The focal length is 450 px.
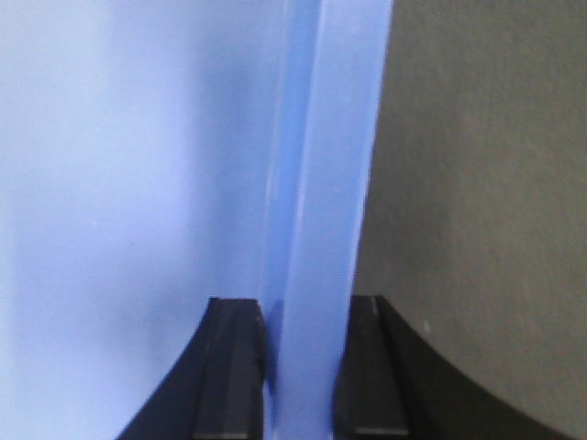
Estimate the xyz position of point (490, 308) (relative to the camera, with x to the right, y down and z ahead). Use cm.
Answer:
(11.1, 5.9, 25.5)

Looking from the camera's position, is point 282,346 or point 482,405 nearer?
point 482,405

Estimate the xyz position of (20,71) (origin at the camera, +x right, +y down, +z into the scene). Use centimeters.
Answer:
(-9.0, -4.4, 15.1)

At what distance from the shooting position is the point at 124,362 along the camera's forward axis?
16.6 cm

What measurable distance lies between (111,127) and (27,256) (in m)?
0.054

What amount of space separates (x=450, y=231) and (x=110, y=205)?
177 mm

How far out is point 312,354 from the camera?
0.303ft

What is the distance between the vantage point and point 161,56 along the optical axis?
0.155m

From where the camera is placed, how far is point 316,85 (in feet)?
0.292

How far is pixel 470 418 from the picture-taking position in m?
0.065

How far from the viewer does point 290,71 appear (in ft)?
0.500

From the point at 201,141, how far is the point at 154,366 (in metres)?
0.085

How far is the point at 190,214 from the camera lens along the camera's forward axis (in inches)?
6.37

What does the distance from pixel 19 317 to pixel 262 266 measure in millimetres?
88

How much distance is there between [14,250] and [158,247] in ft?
0.160

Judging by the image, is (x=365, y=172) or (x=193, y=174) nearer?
(x=365, y=172)

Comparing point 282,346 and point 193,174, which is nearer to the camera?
point 282,346

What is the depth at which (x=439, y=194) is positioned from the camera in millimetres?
243

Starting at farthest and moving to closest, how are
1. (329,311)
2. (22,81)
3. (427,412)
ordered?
(22,81)
(329,311)
(427,412)

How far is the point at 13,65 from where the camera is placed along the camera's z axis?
15.0 cm

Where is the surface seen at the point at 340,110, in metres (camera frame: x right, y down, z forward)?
(0.010, -0.019, 0.090)

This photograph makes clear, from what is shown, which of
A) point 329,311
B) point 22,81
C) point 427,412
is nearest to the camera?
point 427,412

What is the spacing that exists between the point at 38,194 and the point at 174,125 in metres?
0.053
